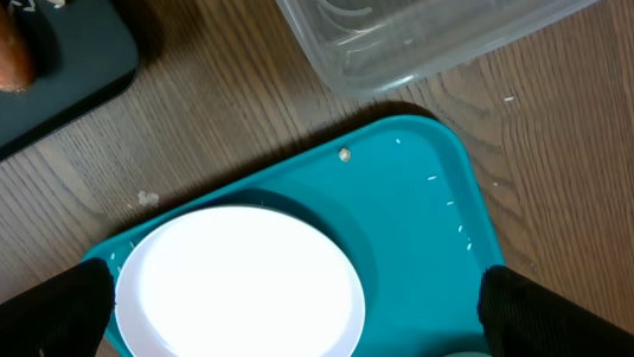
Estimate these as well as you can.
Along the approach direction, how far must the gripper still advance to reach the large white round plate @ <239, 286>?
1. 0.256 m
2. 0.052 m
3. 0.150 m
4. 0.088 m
3
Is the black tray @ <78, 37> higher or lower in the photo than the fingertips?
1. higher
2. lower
1
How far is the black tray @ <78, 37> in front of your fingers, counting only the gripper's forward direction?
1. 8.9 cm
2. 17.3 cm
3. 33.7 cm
2
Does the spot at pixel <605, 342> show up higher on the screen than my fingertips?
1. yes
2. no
2
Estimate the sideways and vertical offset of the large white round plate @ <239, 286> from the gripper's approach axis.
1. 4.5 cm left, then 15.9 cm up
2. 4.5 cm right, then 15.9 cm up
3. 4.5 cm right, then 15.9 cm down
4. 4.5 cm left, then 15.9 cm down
4
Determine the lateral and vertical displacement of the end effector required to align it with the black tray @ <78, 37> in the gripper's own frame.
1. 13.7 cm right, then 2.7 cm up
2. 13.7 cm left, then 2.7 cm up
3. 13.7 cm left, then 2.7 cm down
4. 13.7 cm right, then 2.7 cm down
2
